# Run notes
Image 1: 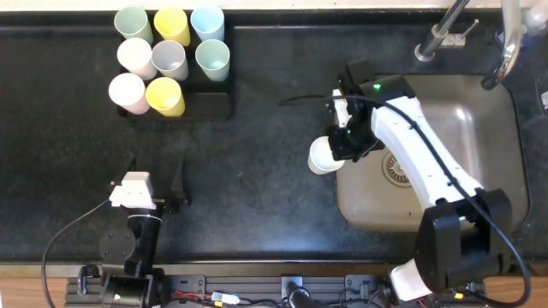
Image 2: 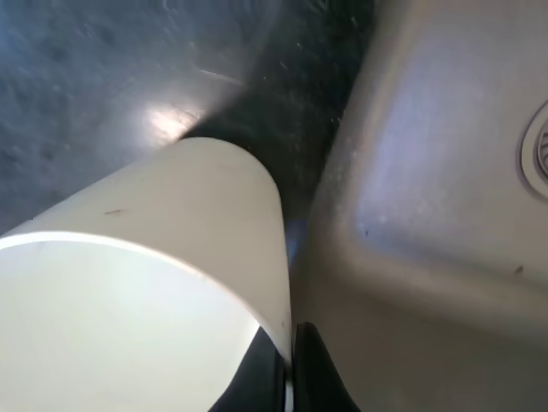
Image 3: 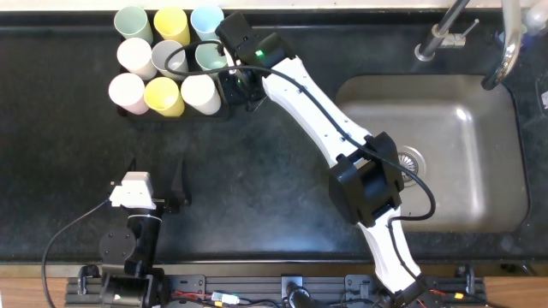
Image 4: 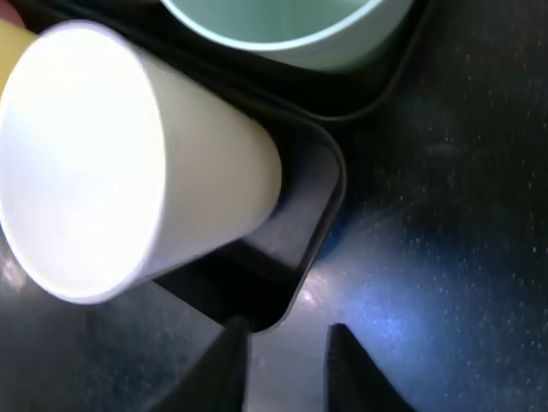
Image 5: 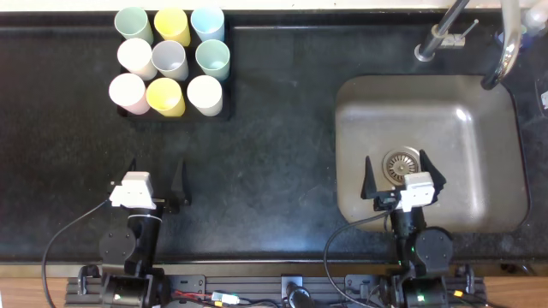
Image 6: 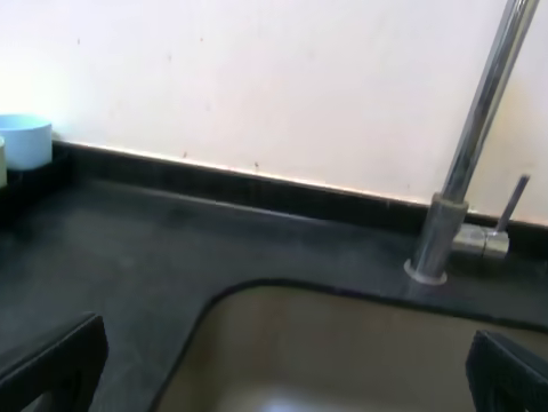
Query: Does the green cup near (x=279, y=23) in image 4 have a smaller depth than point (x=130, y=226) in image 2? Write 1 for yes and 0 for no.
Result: 0
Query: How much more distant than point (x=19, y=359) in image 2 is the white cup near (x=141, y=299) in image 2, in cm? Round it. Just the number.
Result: 3
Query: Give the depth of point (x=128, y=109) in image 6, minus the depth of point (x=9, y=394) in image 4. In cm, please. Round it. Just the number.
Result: 25
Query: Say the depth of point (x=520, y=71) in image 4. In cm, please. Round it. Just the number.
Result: 15
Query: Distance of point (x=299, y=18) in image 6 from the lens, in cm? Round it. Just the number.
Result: 45
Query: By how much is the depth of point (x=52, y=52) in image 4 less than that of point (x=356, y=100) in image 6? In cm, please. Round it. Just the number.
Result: 37
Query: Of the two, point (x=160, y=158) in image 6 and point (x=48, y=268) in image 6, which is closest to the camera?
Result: point (x=48, y=268) in image 6
